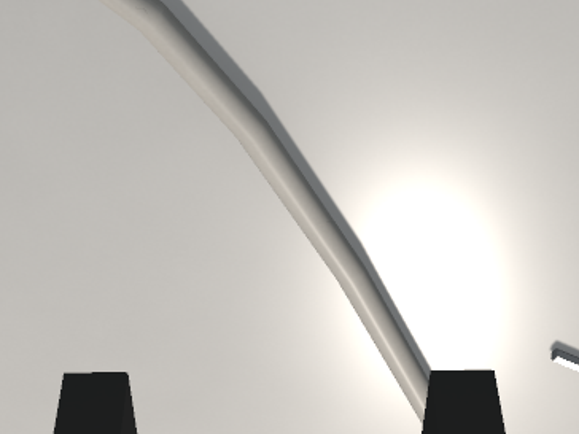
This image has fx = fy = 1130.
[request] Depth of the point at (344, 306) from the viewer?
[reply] It's 255 millimeters away.
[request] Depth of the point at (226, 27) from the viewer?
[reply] It's 208 millimeters away.
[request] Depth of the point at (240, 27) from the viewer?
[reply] It's 208 millimeters away.
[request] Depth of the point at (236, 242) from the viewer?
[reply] It's 243 millimeters away.
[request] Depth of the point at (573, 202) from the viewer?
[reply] It's 234 millimeters away.
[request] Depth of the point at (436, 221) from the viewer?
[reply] It's 238 millimeters away.
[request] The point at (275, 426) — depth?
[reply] 284 millimeters.
